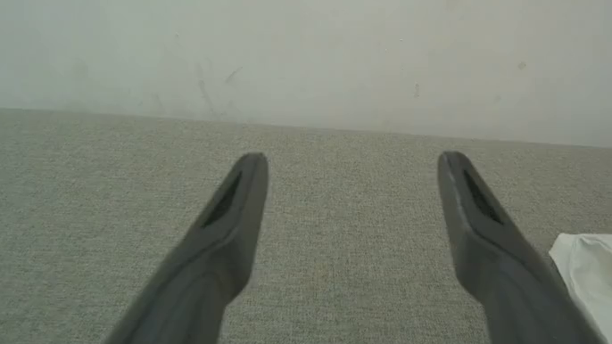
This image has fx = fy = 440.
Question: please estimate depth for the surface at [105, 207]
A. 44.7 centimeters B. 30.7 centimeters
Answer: B. 30.7 centimeters

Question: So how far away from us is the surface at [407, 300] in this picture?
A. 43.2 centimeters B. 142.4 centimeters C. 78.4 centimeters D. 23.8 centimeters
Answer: D. 23.8 centimeters

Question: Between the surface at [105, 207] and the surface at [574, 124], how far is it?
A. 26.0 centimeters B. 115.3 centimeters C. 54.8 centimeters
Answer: C. 54.8 centimeters

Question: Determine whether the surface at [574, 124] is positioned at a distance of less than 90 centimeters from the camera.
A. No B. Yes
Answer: B. Yes

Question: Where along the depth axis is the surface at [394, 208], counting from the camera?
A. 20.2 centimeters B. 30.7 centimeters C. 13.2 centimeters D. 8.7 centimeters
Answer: B. 30.7 centimeters

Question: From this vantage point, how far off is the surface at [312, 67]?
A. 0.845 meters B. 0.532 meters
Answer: B. 0.532 meters

